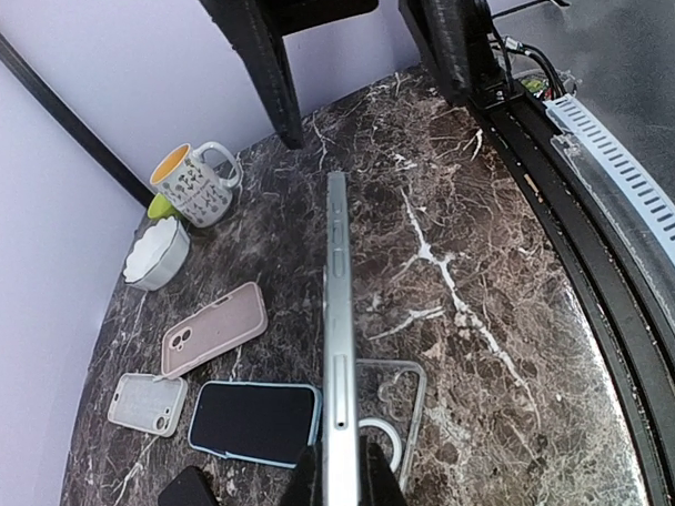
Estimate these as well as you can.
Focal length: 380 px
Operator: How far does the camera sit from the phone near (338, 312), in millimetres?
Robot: 100 mm
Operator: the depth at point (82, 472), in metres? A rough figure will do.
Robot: 0.40 m
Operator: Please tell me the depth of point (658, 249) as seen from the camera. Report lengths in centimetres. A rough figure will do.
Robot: 23 cm
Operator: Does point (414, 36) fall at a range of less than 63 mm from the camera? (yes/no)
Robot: No
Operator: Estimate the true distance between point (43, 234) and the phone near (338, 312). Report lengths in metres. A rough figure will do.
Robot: 0.75 m
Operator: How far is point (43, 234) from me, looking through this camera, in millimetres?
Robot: 583 mm
